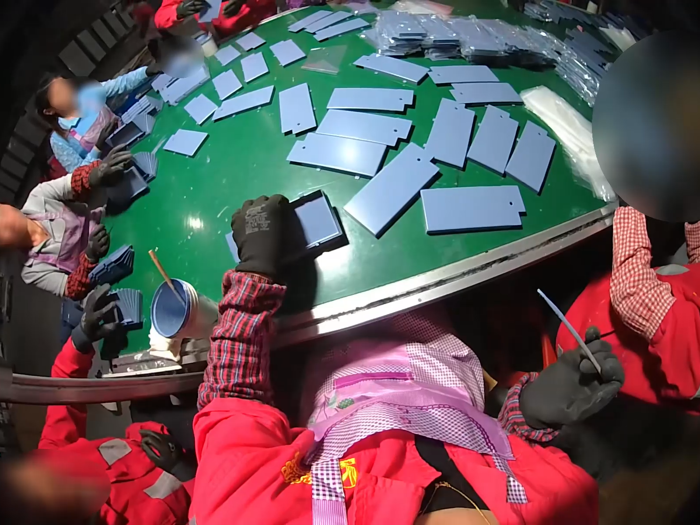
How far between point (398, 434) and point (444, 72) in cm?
73.5

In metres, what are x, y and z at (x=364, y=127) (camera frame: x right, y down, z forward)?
(0.028, -0.271, 0.491)

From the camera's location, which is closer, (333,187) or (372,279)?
(372,279)

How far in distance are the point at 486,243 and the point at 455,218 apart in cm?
6.6

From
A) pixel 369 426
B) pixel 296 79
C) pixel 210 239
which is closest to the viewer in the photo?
pixel 369 426

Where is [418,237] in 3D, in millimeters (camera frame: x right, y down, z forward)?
(109, -40, 417)

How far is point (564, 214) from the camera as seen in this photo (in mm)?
379

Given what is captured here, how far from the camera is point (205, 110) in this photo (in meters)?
0.650

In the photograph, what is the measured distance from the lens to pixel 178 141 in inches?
24.58

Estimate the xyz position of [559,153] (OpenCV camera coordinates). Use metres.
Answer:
(0.448, -0.233, 0.412)

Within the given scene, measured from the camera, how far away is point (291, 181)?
1.628 feet

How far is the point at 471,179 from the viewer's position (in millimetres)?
433

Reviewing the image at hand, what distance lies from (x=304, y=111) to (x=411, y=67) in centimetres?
29.9

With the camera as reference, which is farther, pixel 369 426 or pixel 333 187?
pixel 333 187

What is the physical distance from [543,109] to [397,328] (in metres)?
0.625

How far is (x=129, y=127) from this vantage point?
64.5 centimetres

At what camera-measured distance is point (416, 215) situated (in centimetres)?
42.3

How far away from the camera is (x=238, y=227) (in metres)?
0.364

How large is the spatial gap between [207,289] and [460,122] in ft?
1.978

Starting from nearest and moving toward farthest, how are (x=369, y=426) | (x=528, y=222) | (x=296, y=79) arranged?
(x=369, y=426) → (x=528, y=222) → (x=296, y=79)

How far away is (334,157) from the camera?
1.587ft

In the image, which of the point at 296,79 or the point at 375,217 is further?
the point at 296,79

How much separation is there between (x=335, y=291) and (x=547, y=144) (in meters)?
0.529
